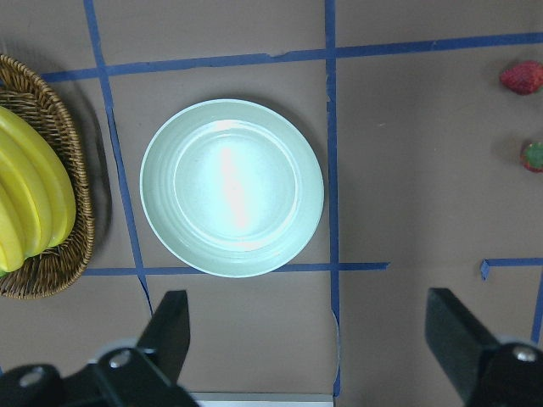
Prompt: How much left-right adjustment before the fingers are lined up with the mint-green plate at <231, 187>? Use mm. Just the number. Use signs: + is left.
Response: 70

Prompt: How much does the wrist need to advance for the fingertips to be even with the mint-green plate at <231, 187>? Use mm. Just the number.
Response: 282

